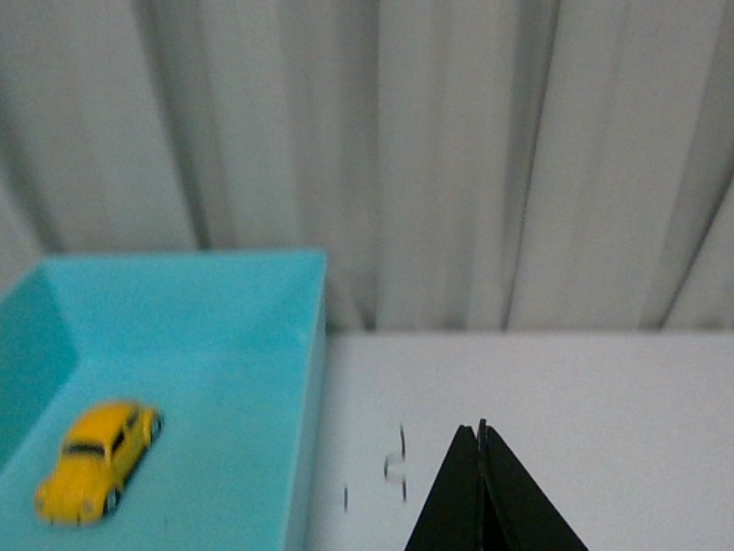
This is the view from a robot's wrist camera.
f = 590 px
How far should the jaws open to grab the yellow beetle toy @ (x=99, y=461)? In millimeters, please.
48 mm.
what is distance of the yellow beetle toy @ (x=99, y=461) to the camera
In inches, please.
15.4 in.
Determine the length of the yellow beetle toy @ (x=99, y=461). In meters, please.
0.091 m.
